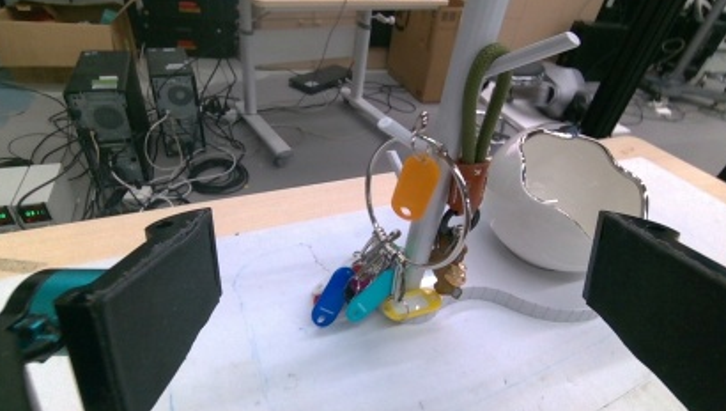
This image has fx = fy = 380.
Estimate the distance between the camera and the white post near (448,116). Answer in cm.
21.0
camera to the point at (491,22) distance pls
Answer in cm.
18.1
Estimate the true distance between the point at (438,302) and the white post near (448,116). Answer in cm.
14.8
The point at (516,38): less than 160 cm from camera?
No
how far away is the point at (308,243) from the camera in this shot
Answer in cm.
34.9
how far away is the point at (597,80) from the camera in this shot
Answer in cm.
293.6
